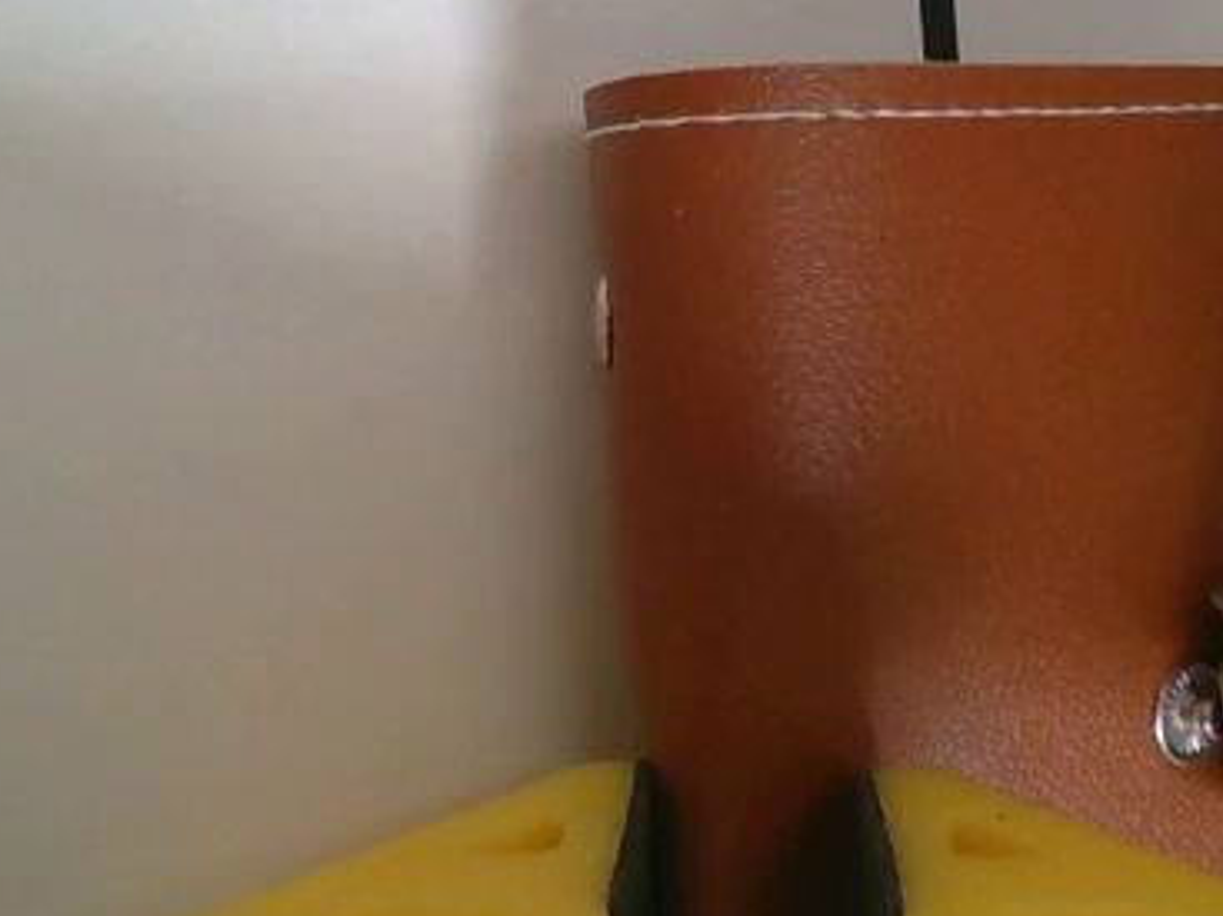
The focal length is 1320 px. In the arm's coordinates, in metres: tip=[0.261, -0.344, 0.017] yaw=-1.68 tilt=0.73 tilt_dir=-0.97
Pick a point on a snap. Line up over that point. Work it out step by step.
Snap: at (1208, 717)
Where the gripper would land: (760, 830)
Offset right in the image ≈ 0.035 m
Offset up in the image ≈ 0.005 m
Image right, in the arm's axes = (cos(yaw), sin(yaw)) = (cos(-1.68), sin(-1.68)) = (-0.109, -0.994)
Image up, in the arm's axes = (-sin(yaw), cos(yaw)) = (0.994, -0.109)
Move = offset right · image right + offset up · image up = 0.035 · (-0.109, -0.994) + 0.005 · (0.994, -0.109) = (0.001, -0.035) m
New position = tip + move = (0.261, -0.344) + (0.001, -0.035) = (0.262, -0.379) m
Distance to move = √(0.001² + (-0.035)²) = 0.035 m
Lined up before the move (within 0.02 m)? 0.035 ≥ 0.02, so no
